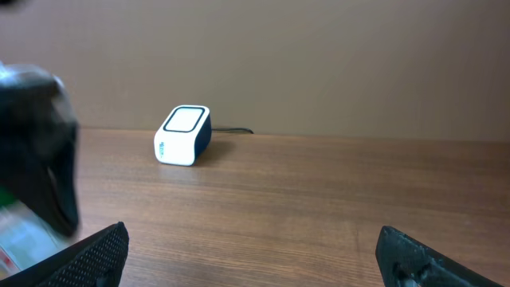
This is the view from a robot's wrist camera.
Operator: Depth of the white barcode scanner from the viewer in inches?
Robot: About 19.7 inches.
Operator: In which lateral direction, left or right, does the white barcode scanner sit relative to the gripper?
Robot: Left.
